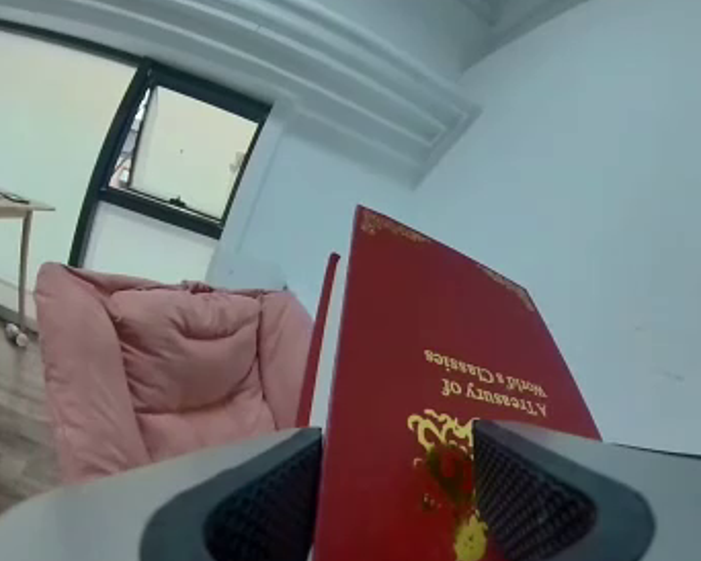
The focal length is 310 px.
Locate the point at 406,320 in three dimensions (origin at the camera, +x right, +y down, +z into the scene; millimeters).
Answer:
(25, 18, 136)

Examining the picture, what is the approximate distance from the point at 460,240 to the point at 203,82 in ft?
6.067

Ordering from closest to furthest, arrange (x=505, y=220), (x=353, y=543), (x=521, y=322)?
1. (x=353, y=543)
2. (x=521, y=322)
3. (x=505, y=220)

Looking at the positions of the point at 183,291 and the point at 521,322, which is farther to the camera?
the point at 183,291

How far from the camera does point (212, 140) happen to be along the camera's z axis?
1.851 m

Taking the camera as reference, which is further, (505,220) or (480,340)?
(505,220)

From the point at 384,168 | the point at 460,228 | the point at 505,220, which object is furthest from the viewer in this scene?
the point at 384,168

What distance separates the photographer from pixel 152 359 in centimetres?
45.9

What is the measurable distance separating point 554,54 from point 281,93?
57.86 inches

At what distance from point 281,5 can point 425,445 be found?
171.8cm

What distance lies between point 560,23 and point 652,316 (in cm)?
144.2

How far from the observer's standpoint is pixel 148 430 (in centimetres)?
42.7

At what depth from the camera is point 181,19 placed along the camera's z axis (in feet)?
4.480

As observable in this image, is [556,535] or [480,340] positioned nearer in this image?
[556,535]

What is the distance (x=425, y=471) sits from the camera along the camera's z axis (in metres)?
0.102

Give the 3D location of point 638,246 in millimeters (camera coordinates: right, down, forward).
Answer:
(742, -84, 597)

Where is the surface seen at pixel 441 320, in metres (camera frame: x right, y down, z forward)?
(0.043, 0.019, 0.142)

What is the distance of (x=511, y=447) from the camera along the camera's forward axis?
0.082 m

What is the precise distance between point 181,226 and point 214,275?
574 millimetres

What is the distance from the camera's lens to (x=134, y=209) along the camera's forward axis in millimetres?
1772

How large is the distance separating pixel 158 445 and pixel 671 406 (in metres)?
0.991

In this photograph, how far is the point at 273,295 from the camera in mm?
819

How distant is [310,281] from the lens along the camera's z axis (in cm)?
187.2
